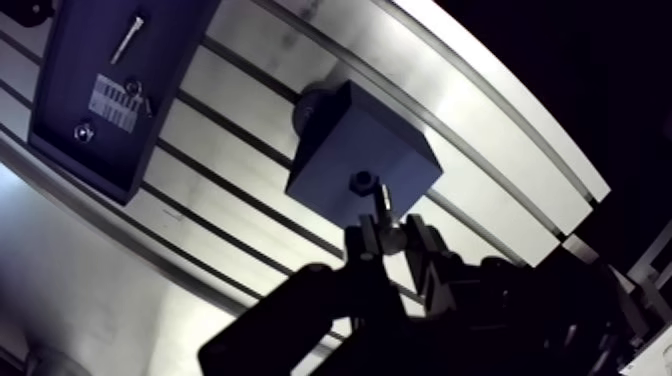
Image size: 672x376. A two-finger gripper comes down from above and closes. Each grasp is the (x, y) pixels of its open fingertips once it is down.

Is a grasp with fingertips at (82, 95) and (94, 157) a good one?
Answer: No

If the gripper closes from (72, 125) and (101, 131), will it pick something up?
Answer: Yes

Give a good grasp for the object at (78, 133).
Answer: [[68, 125], [106, 138]]

